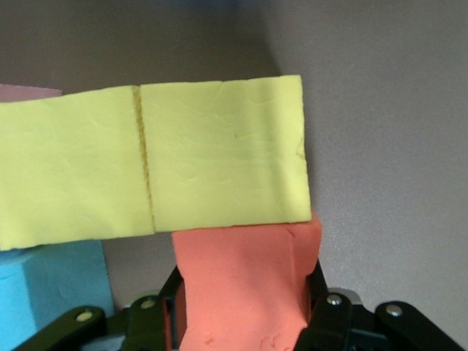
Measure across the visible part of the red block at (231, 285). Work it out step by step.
Physical span: about 5.0 cm
Edge pixels: (185, 289), (306, 281)
Span in pixels = sqrt((306 - 185)^2 + (289 - 281)^2) = 121 px
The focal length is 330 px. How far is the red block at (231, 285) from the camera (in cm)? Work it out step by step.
Distance from the camera = focal length * physical span / span in pixels = 330 * 5.0 / 121 = 13.6 cm
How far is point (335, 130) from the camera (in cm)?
18.6
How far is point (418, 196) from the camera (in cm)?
19.1
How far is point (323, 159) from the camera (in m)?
0.188
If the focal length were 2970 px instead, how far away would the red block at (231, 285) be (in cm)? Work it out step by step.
Distance from the camera = focal length * physical span / span in pixels = 2970 * 5.0 / 121 = 122.7 cm
